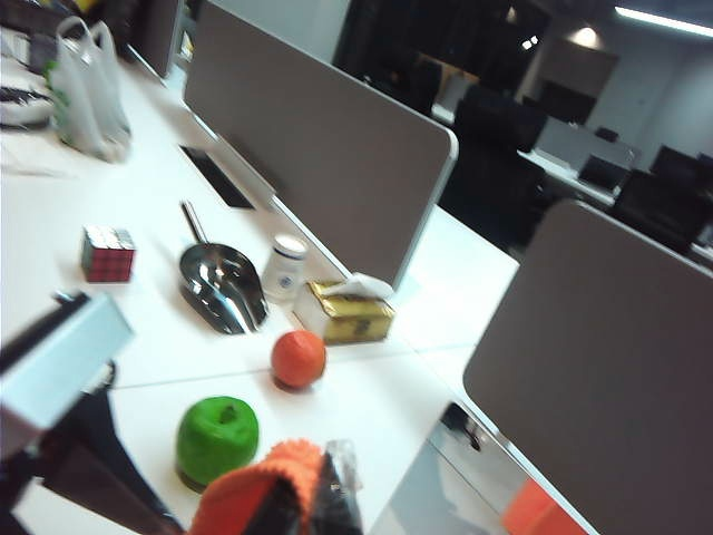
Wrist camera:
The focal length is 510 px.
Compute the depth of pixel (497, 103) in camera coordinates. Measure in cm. Maybe 190.9 cm.
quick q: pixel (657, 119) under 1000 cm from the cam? Yes
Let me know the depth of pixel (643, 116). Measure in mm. The camera is 4779 mm from pixel (643, 116).
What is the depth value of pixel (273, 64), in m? Somewhere near 1.220 m.
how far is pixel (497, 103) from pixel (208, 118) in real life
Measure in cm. Around 105.5 cm, point to point.
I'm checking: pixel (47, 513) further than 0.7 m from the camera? No
